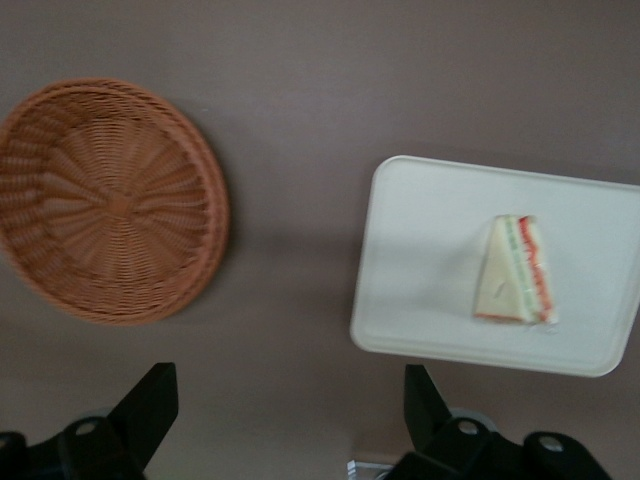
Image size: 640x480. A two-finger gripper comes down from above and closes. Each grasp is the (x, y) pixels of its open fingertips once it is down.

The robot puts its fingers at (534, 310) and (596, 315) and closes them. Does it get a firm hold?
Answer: No

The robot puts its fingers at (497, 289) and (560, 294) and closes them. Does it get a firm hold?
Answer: Yes

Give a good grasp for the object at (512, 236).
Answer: [[493, 299], [564, 275]]

